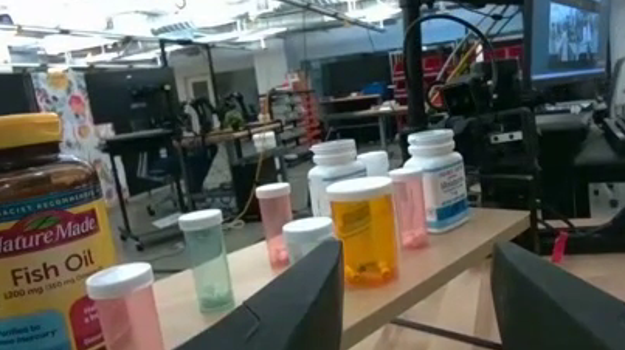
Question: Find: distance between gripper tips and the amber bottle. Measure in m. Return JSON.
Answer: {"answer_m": 0.237}

